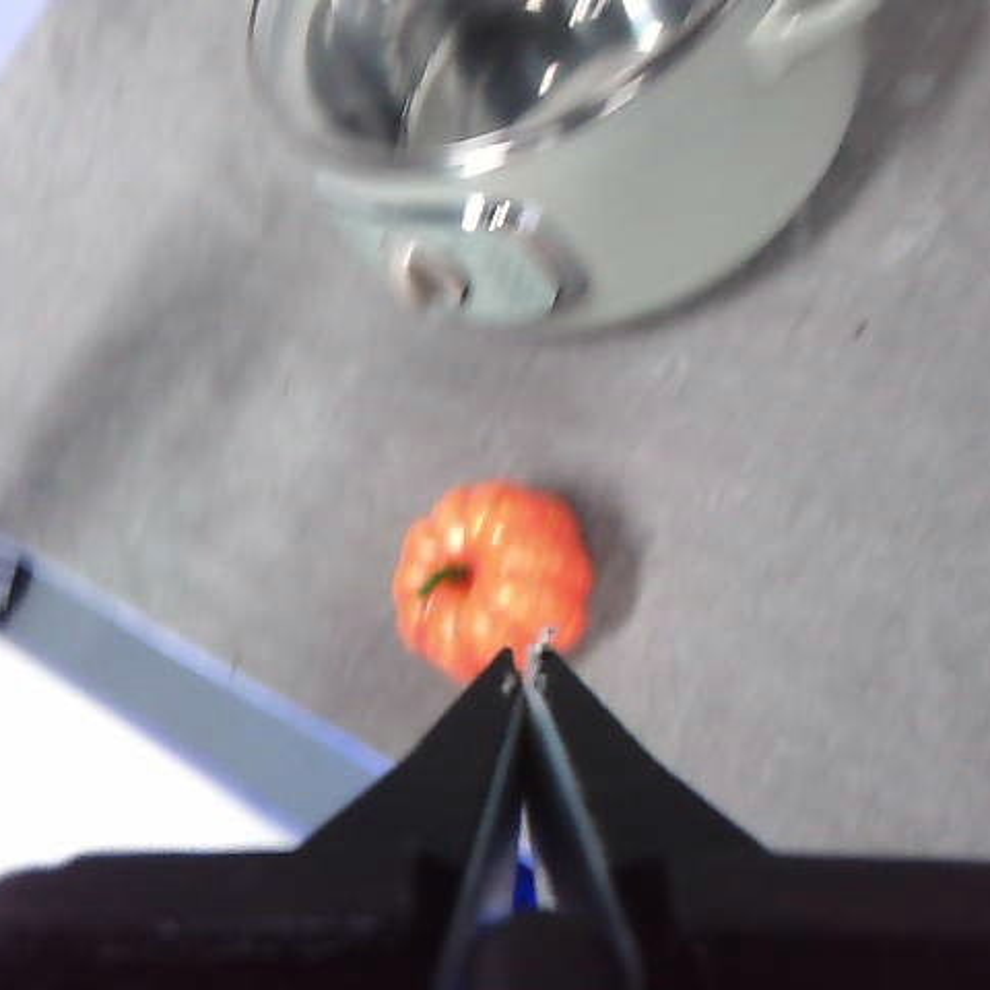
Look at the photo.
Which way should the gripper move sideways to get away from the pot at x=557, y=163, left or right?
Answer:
Left
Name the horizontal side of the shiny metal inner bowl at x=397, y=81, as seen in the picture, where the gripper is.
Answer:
Right
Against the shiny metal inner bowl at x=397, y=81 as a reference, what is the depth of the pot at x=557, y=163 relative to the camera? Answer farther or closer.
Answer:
Closer
